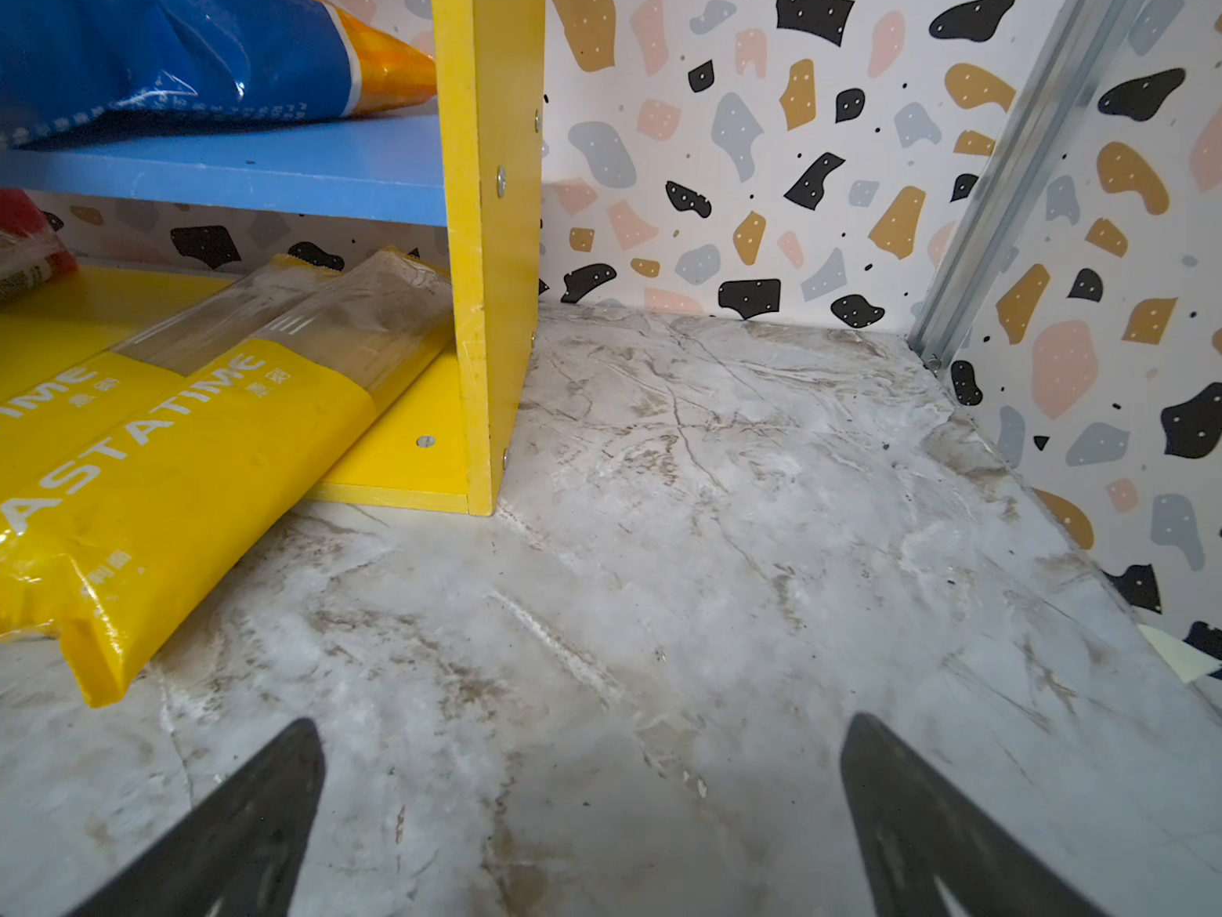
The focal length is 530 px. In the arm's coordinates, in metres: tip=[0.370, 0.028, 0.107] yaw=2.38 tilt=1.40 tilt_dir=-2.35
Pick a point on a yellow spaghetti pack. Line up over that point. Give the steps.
Yellow spaghetti pack: pixel (96, 552)
Going straight down, the gripper lands at: (551, 916)
Gap right in the image ≈ -0.156 m
Gap up in the image ≈ 0.077 m
Image right, in the arm's axes = (cos(yaw), sin(yaw)) = (cos(2.38), sin(2.38)) = (-0.724, 0.690)
Image up, in the arm's axes = (-sin(yaw), cos(yaw)) = (-0.690, -0.724)
Move = gap right * image right + gap up * image up = -0.156 * (-0.724, 0.690) + 0.077 * (-0.690, -0.724) = (0.060, -0.163) m
Goal = tip + move = (0.370, 0.028) + (0.060, -0.163) = (0.430, -0.135) m
Distance to move = sqrt(0.060^2 + (-0.163)^2) = 0.174 m
Lined up already (within 0.02 m)? 0.174 >= 0.02, so no
